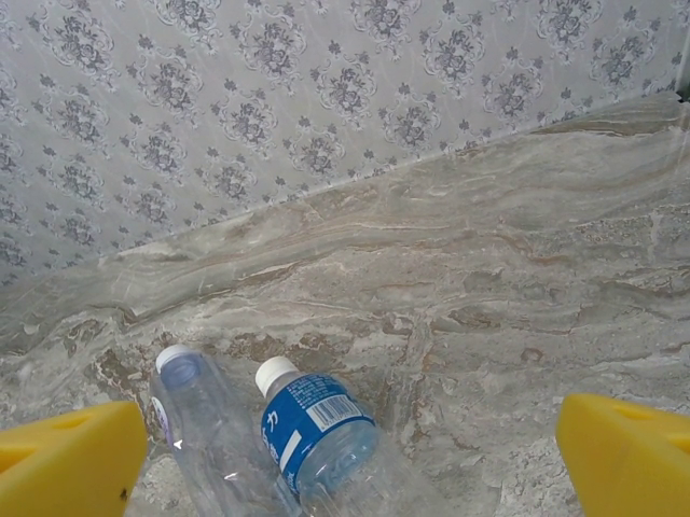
TCP lateral offset to the barcode label at (334,409)	0.8cm left
in-plane offset from the tool axis to the bottle at (343,469)	0.3cm left, 15.8cm down
remaining gripper advance to the bottle at (343,469)	11.1cm
depth reading for the barcode label at (334,409)	25.2cm
